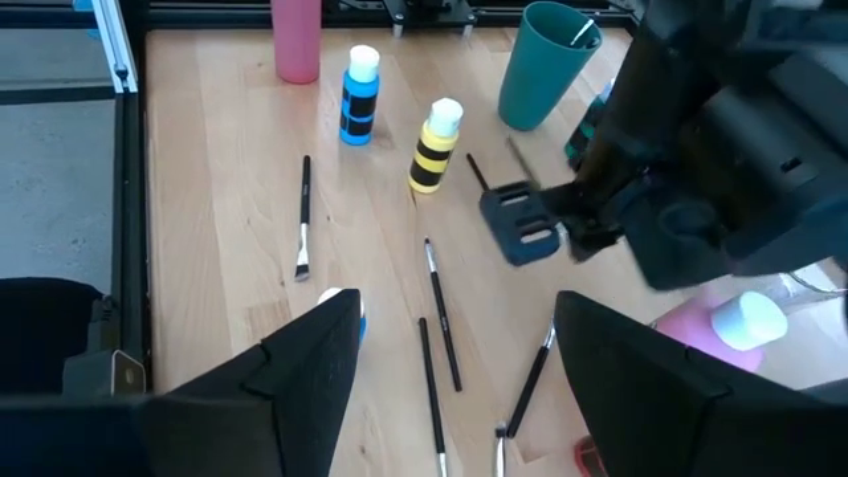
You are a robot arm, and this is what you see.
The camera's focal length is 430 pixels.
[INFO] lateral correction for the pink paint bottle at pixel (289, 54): Left.
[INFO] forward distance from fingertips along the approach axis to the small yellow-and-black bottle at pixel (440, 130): 28 cm.
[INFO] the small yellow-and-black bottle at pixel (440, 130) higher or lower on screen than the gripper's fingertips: Higher.
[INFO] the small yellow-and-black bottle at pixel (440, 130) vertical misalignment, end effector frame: 1 cm up.
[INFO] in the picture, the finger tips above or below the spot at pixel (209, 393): Above.
